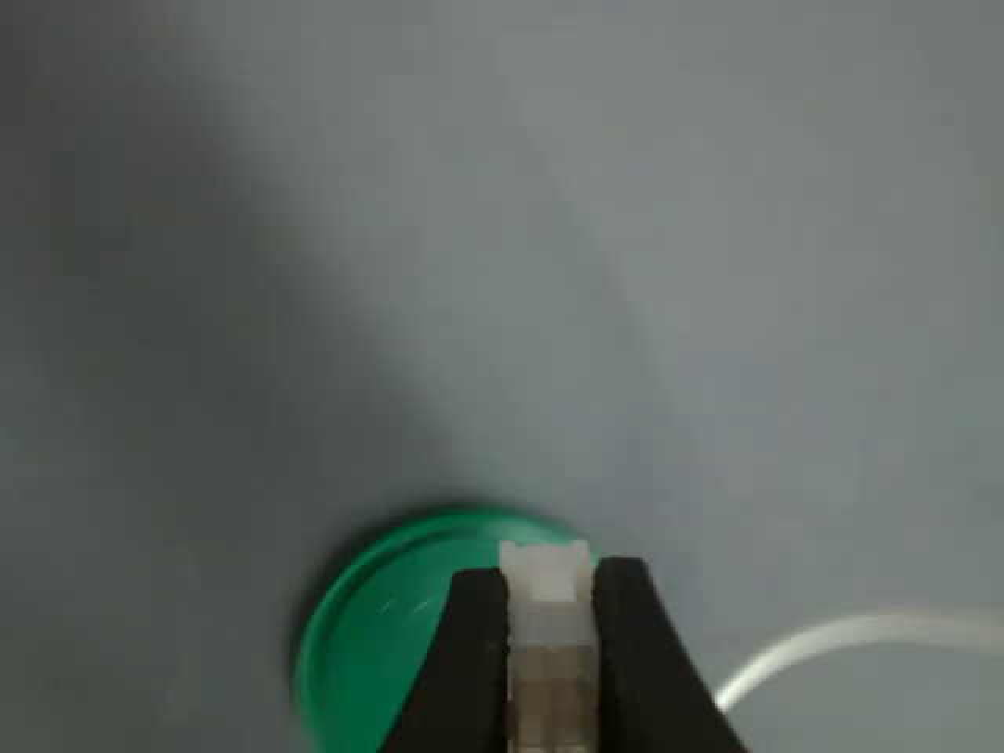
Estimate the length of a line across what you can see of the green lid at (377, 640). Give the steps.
Physical size ~ 6.8 cm
Opposite edges: (305, 719), (496, 512)
Size in the image = sqrt((496 - 305)**2 + (719 - 512)**2) = 282 px
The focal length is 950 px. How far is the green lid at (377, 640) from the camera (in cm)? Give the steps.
Distance = focal length * physical size / size in the image = 950 * 6.8 / 282 = 22.9 cm
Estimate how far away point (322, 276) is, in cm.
20.7
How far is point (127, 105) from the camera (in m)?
0.195
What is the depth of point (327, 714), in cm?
22.9
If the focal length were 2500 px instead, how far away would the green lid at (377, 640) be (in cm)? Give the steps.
Distance = focal length * physical size / size in the image = 2500 * 6.8 / 282 = 60.3 cm
